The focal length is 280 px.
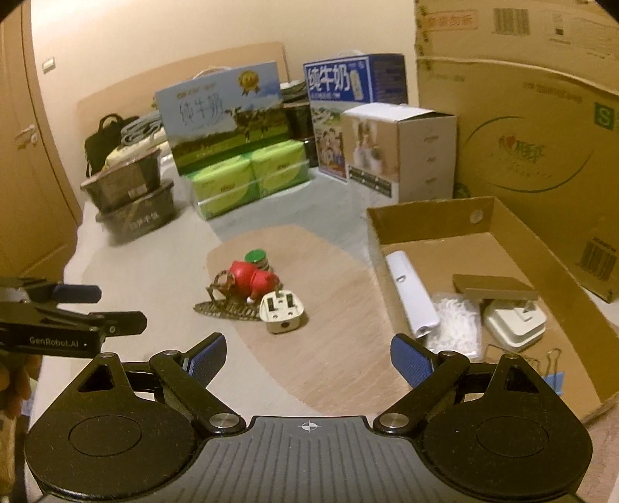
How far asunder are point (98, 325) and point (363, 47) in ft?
4.931

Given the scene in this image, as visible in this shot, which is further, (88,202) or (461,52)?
(88,202)

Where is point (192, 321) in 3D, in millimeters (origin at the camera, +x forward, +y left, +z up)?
(353, 151, -71)

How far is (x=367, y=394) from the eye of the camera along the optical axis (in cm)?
24.6

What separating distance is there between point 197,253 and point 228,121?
300 millimetres

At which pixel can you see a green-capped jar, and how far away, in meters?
[256,258], 0.387 meters

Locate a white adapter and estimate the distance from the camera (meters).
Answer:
(515,321), 0.238 meters

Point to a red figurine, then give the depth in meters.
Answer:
(252,279), 0.355 meters

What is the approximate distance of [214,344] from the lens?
4.52 inches

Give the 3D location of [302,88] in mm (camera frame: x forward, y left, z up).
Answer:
(1363, 31, 978)

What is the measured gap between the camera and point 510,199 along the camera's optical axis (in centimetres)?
34.6

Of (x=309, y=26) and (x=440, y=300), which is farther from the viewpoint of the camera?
(x=309, y=26)

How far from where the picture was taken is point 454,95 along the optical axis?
34.5cm

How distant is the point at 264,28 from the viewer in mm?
1384

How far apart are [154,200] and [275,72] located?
0.395 m

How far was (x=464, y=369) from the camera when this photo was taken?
77mm

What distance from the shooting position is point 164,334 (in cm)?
33.9

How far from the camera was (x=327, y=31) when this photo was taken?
1.181m

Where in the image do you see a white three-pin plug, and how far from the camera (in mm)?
[282,310], 321 mm

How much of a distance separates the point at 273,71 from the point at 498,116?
47.5cm

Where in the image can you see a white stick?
[410,298]

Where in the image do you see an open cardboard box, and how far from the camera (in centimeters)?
(426, 221), 39.2 centimeters

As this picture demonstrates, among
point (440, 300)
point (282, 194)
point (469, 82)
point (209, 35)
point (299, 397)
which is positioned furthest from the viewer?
point (209, 35)
